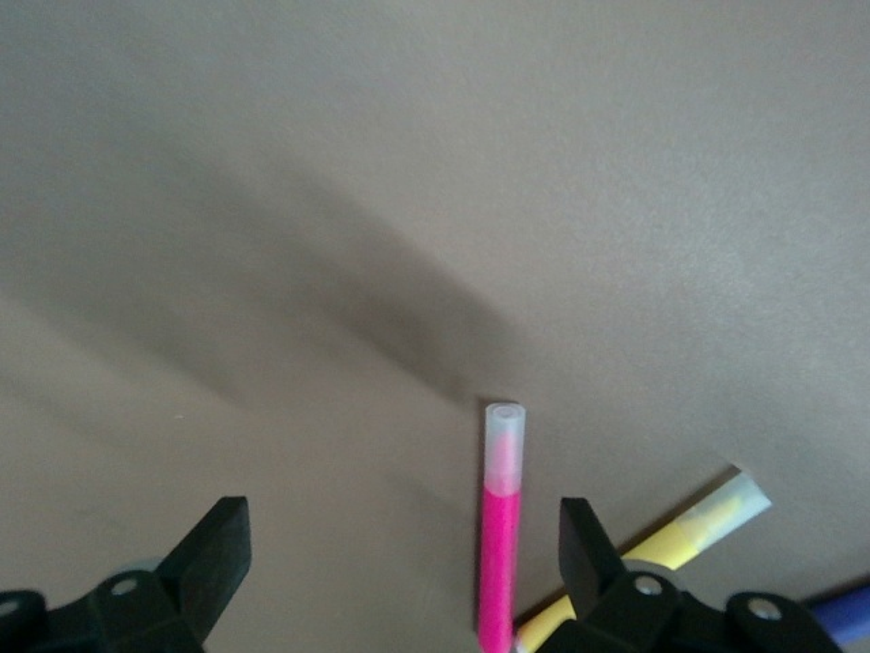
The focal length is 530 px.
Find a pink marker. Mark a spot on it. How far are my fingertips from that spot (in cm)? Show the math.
Where the fingertips would meet: pixel (405, 531), depth ≈ 16.4 cm
Pink marker: pixel (499, 544), depth ≈ 22.5 cm
Forward = object depth − fingertip depth = 22.5 − 16.4 = 6.1 cm
Right of the fingertips ≈ 3.6 cm
Down from the fingertips ≈ 2.9 cm
Total distance = √(forward² + right² + down²) = √(6.1² + 3.6² + 2.9²) = 7.7 cm
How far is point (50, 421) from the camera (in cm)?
22.9
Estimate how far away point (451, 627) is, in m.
0.253
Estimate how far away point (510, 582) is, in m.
0.235
